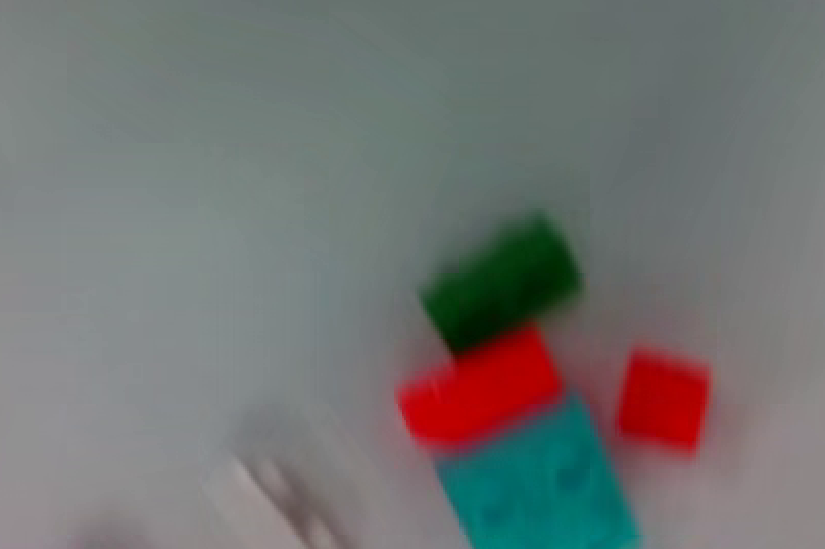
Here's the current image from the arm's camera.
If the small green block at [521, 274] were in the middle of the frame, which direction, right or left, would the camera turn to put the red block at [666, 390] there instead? Right
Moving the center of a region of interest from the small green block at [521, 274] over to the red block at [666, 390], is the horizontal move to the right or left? Right
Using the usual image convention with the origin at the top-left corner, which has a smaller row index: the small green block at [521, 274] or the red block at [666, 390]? The small green block
